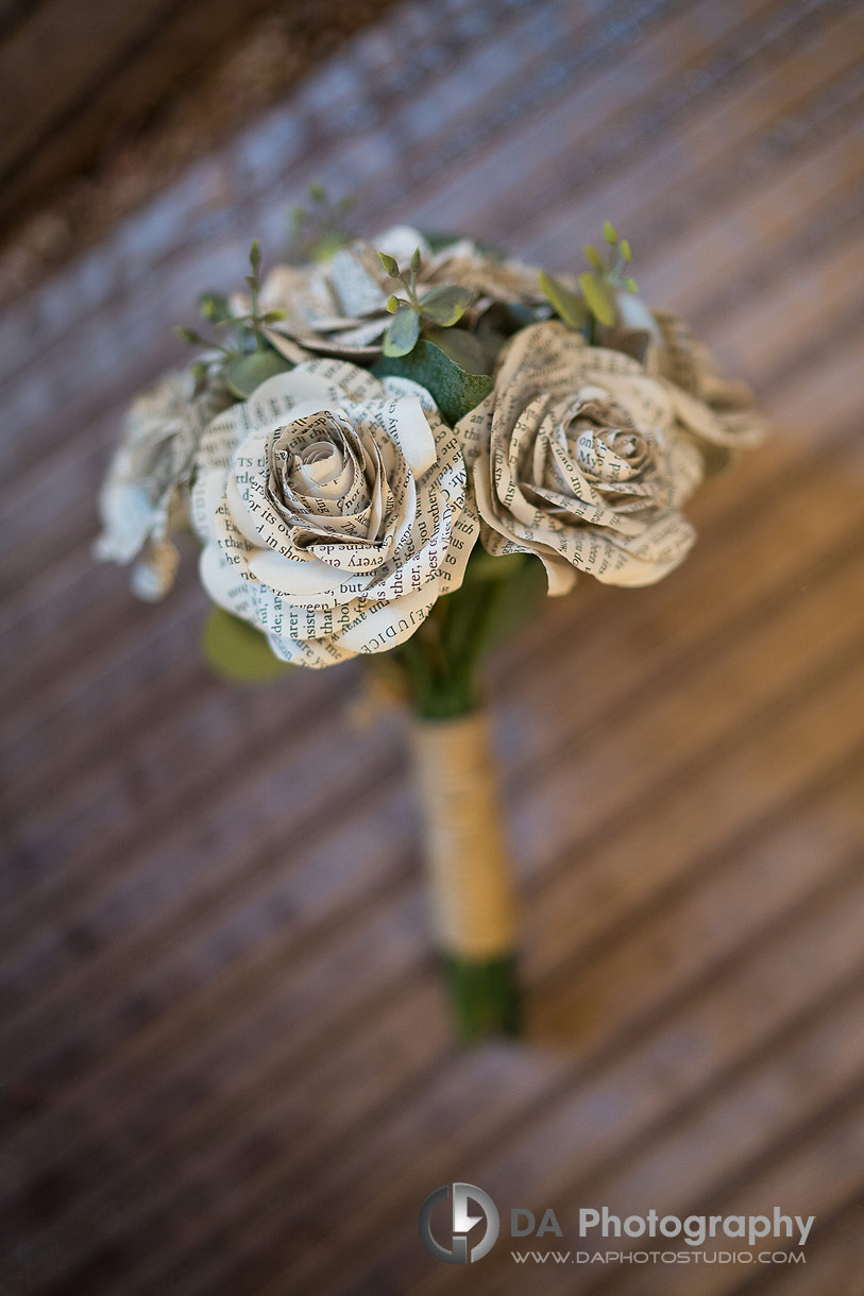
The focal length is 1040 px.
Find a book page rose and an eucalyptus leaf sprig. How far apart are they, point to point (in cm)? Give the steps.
Book page rose: pixel (333, 512), depth ≈ 25.9 cm
Eucalyptus leaf sprig: pixel (242, 340), depth ≈ 29.6 cm
Difference in the image plane ≈ 6.1 cm
Depth difference = 29.6 − 25.9 = 3.7 cm
Distance = √(difference in the image plane² + depth difference²) = √(6.1² + 3.7²) = 7.1 cm
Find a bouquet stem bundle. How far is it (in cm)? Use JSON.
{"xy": [466, 794], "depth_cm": 37.1}
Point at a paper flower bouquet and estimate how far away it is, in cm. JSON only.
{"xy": [421, 494], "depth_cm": 26.2}
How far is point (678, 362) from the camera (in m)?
0.304
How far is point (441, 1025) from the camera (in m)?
0.417
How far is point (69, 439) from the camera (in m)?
0.449
